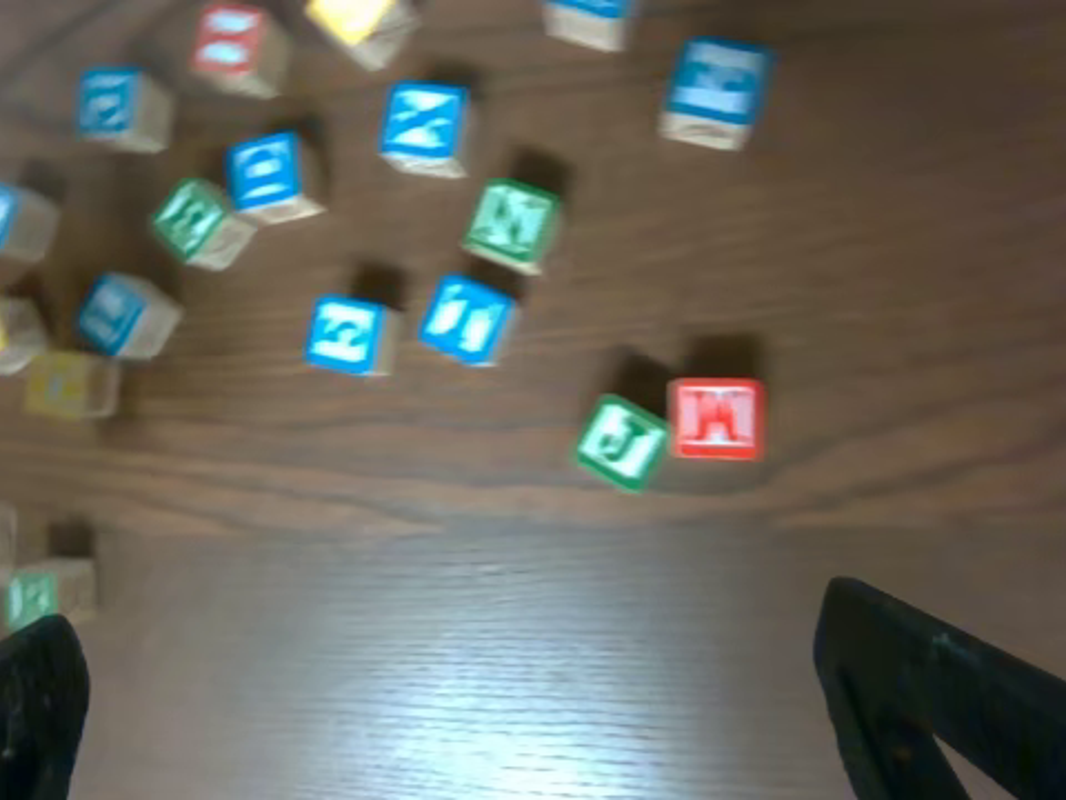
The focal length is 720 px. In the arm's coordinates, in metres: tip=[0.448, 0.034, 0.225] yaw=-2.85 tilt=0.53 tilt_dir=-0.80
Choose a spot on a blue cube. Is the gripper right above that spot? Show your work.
Blue cube: at (471, 312)
Going straight down, the gripper lands at: (568, 494)
Error right in the picture ≈ -0.036 m
Error up in the picture ≈ 0.076 m
Picture right, in the arm's axes = (cos(yaw), sin(yaw)) = (cos(-2.85), sin(-2.85)) = (-0.958, -0.287)
Picture up, in the arm's axes = (-sin(yaw), cos(yaw)) = (0.287, -0.958)
Move = error right × picture right + error up × picture up = -0.036 × (-0.958, -0.287) + 0.076 × (0.287, -0.958) = (0.056, -0.062) m
Goal = tip + move = (0.448, 0.034) + (0.056, -0.062) = (0.504, -0.028) m
Distance to move = √(0.056² + (-0.062)²) = 0.084 m
Lined up (within 0.02 m)? 0.084 ≥ 0.02, so no
